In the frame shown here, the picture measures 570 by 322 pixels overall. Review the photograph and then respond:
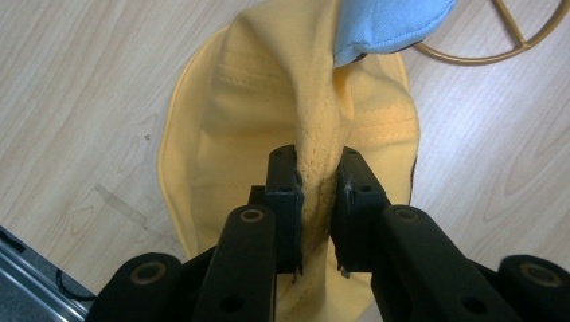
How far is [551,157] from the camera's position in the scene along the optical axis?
0.237 metres

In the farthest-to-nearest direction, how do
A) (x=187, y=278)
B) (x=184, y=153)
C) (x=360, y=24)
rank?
(x=184, y=153)
(x=360, y=24)
(x=187, y=278)

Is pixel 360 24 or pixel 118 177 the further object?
pixel 118 177

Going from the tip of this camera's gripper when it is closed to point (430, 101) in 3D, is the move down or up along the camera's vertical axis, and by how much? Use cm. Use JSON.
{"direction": "up", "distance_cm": 5.6}

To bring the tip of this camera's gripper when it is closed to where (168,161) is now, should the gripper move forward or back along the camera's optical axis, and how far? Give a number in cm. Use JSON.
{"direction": "forward", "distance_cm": 12.9}

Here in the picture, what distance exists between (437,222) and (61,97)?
343mm

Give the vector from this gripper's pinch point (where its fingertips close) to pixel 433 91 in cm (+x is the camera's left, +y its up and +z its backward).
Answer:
(-11.4, 6.4, -12.8)

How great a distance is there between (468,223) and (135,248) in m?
0.288

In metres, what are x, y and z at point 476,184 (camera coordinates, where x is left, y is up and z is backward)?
(-0.161, -0.020, -0.241)

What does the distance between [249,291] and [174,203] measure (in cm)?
20.9

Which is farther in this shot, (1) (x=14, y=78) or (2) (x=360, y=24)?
(1) (x=14, y=78)

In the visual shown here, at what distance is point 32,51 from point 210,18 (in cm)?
16.1

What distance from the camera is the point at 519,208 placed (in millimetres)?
240

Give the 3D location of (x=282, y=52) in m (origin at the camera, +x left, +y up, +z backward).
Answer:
(0.000, 0.038, -0.102)

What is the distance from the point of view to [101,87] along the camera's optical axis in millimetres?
253

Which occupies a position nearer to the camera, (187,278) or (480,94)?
(187,278)

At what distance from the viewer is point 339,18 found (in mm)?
92

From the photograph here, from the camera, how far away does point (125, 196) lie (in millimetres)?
255

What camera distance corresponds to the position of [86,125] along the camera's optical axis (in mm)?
254

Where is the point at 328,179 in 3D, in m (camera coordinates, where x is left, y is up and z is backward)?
(-0.014, -0.006, -0.093)

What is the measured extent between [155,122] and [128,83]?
1.63 inches

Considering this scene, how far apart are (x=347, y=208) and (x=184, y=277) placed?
44 mm

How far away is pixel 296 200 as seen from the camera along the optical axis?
8.0 centimetres

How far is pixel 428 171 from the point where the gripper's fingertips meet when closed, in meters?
0.170

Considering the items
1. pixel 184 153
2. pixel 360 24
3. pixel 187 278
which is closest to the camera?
pixel 187 278

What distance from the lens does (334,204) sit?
9.4cm

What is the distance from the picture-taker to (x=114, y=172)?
0.835ft
